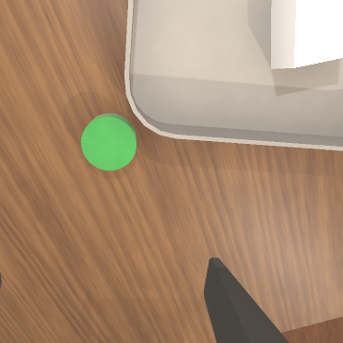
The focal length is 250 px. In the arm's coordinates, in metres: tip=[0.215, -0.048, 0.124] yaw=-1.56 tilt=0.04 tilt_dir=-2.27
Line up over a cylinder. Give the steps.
Cylinder: pixel (109, 142)
Going straight down, the gripper lands at: (123, 138)
Gap right in the picture ≈ -0.015 m
Gap up in the picture ≈ -0.005 m
Picture right, in the arm's axes = (cos(yaw), sin(yaw)) = (cos(-1.56), sin(-1.56)) = (0.011, -1.000)
Picture up, in the arm's axes = (-sin(yaw), cos(yaw)) = (1.000, 0.011)
Move = gap right × picture right + gap up × picture up = -0.015 × (0.011, -1.000) + (-0.005) × (1.000, 0.011) = (-0.005, 0.015) m
New position = tip + move = (0.215, -0.048) + (-0.005, 0.015) = (0.210, -0.033) m
Distance to move = √((-0.005)² + 0.015²) = 0.016 m
Already lined up (within 0.02 m)? 0.016 < 0.02, so yes
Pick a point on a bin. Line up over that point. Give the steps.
Bin: pixel (235, 82)
Going straight down, the gripper lands at: (123, 138)
Gap right in the picture ≈ 0.117 m
Gap up in the picture ≈ 0.060 m
Picture right, in the arm's axes = (cos(yaw), sin(yaw)) = (cos(-1.56), sin(-1.56)) = (0.011, -1.000)
Picture up, in the arm's axes = (-sin(yaw), cos(yaw)) = (1.000, 0.011)
Move = gap right × picture right + gap up × picture up = 0.117 × (0.011, -1.000) + 0.060 × (1.000, 0.011) = (0.061, -0.116) m
New position = tip + move = (0.215, -0.048) + (0.061, -0.116) = (0.276, -0.164) m
Distance to move = √(0.061² + (-0.116)²) = 0.131 m
Already lined up (within 0.02 m)? 0.131 ≥ 0.02, so no
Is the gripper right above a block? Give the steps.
Block: pixel (316, 30)
Going straight down, the gripper lands at: (123, 138)
Gap right in the picture ≈ 0.163 m
Gap up in the picture ≈ 0.103 m
Picture right, in the arm's axes = (cos(yaw), sin(yaw)) = (cos(-1.56), sin(-1.56)) = (0.011, -1.000)
Picture up, in the arm's axes = (-sin(yaw), cos(yaw)) = (1.000, 0.011)
Move = gap right × picture right + gap up × picture up = 0.163 × (0.011, -1.000) + 0.103 × (1.000, 0.011) = (0.105, -0.162) m
New position = tip + move = (0.215, -0.048) + (0.105, -0.162) = (0.320, -0.210) m
Distance to move = √(0.105² + (-0.162)²) = 0.193 m
Lined up (within 0.02 m)? 0.193 ≥ 0.02, so no
